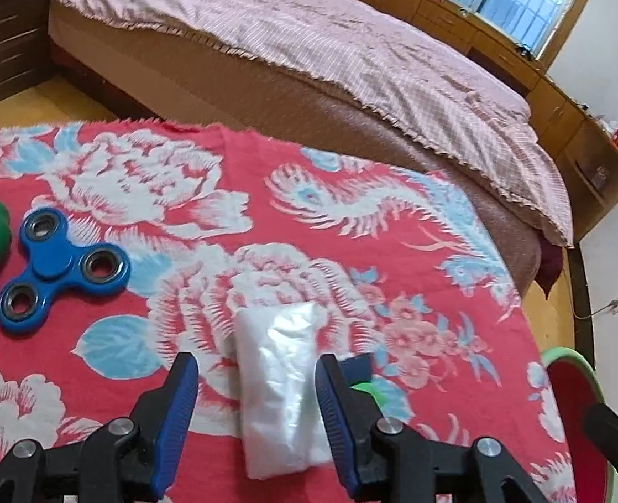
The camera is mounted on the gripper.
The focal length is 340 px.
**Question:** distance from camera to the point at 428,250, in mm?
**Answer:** Somewhere near 247 mm.

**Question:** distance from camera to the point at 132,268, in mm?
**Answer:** Somewhere near 152 mm.

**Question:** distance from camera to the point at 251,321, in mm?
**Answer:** Somewhere near 133 mm.

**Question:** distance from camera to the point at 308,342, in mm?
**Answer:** Somewhere near 135 mm.

